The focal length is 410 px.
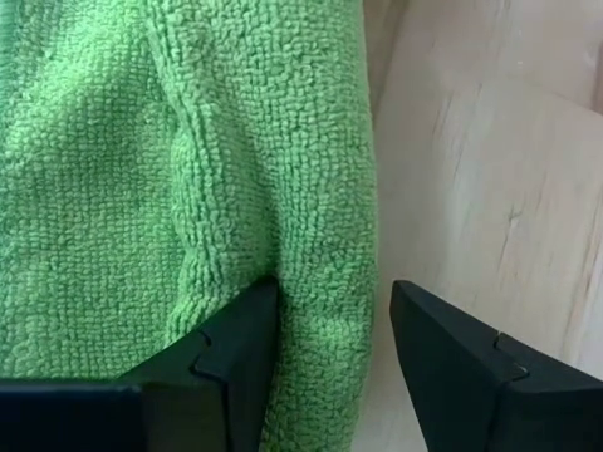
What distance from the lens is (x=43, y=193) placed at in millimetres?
90

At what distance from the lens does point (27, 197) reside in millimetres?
88

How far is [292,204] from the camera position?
0.091 m

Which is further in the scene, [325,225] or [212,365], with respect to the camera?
[325,225]

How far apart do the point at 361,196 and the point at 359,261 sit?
15 mm

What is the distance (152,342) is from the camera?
0.093 meters

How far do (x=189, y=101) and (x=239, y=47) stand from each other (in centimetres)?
1.6

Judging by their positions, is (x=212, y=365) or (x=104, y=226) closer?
(x=212, y=365)

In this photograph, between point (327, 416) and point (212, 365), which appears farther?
point (327, 416)

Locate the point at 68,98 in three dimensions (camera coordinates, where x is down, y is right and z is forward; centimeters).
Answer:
(-2.8, -5.1, 8.9)

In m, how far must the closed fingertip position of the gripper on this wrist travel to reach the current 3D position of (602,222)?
0.075

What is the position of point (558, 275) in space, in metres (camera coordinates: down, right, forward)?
(0.013, 0.069, 0.108)

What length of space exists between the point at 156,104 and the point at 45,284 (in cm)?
4.7

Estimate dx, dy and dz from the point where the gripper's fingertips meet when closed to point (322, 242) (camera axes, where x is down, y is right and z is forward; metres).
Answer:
(-0.016, -0.006, -0.019)

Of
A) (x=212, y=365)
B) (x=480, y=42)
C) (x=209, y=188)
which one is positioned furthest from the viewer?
(x=480, y=42)

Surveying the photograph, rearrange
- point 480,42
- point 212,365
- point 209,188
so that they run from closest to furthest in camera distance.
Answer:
1. point 212,365
2. point 209,188
3. point 480,42

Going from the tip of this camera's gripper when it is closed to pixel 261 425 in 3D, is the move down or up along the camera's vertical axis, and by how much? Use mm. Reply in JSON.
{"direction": "down", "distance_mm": 23}

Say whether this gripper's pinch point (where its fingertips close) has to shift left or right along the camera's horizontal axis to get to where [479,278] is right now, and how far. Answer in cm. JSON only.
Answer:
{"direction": "right", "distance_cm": 3.5}

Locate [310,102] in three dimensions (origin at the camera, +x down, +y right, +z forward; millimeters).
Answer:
(-27, 2, 87)

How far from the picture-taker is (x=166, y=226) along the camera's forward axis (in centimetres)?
9.4

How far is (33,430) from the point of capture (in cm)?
3.6

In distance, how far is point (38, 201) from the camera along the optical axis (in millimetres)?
89

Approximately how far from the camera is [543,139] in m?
0.108

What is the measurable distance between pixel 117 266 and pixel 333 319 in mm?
50

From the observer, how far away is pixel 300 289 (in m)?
0.092

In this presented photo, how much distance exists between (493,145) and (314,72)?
0.172 feet
